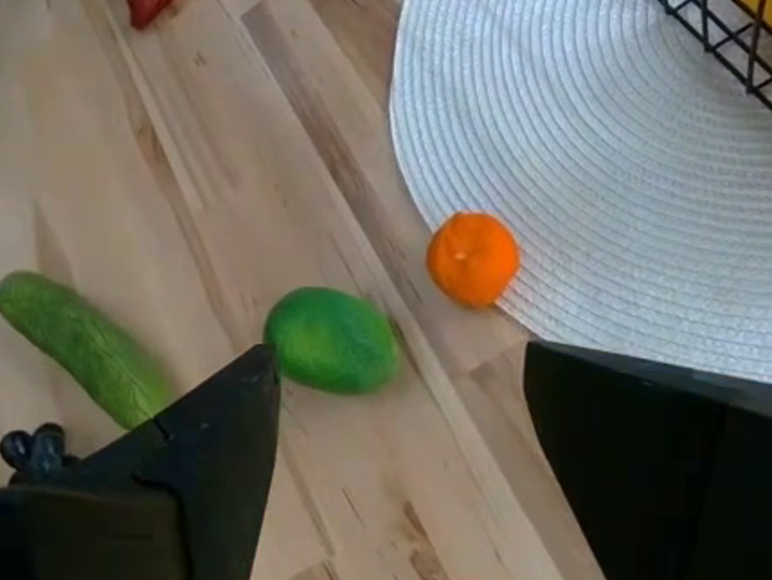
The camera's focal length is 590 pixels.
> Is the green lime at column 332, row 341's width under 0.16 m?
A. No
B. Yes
B. Yes
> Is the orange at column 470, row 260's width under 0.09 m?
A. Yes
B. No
A. Yes
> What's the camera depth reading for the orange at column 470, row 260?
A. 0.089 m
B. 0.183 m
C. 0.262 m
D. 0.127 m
C. 0.262 m
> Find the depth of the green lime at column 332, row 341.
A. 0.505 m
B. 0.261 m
B. 0.261 m
